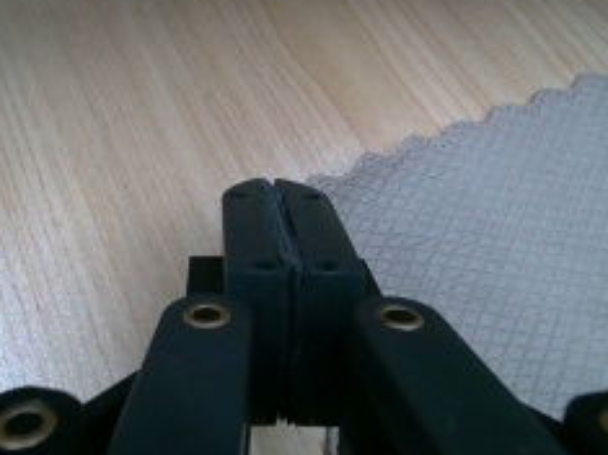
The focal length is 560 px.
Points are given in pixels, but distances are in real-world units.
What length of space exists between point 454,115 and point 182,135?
66 millimetres

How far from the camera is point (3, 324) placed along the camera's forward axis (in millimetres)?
100

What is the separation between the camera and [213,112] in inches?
5.09

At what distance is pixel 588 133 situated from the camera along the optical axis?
5.79 inches

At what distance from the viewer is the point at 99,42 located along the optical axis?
132 mm

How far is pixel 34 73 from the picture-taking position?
0.12m

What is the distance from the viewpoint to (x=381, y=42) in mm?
149

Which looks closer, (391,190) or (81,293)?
(81,293)

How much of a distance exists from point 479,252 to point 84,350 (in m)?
0.08

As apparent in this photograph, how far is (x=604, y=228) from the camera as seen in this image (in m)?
0.14

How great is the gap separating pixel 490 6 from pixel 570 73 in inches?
1.11

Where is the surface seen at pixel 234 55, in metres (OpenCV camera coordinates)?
(-0.018, -0.043, 0.138)

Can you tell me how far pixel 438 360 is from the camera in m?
0.07

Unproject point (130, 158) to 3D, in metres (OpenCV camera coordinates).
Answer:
(-0.038, -0.015, 0.120)

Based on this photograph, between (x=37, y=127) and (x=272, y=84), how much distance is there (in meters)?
0.06

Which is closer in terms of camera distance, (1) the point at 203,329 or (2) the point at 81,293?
(1) the point at 203,329

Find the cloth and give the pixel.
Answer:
[583,197]

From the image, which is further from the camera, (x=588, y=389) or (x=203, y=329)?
(x=588, y=389)
